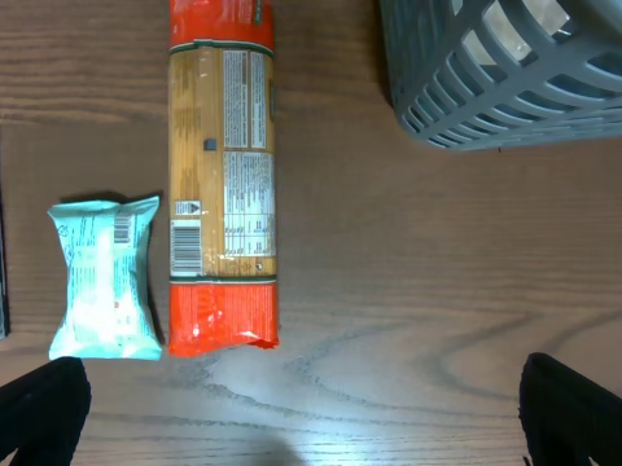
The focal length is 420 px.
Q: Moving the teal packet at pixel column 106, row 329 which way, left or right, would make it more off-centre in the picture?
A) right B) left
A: B
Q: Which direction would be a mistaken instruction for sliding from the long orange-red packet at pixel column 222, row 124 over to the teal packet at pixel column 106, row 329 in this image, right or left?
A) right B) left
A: A
